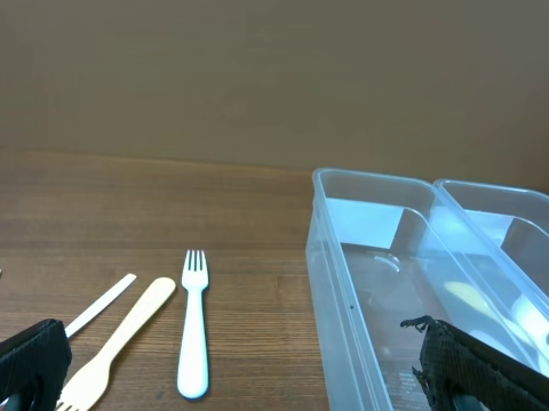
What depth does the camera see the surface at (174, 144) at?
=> 58.8 centimeters.
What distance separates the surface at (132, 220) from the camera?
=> 43.4 centimeters.
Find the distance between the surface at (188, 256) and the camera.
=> 39.1 centimeters.
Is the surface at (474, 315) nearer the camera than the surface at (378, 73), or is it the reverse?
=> The surface at (474, 315).
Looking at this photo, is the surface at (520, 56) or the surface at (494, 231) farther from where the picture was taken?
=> The surface at (520, 56).
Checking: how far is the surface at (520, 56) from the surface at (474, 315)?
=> 45.0 centimeters.
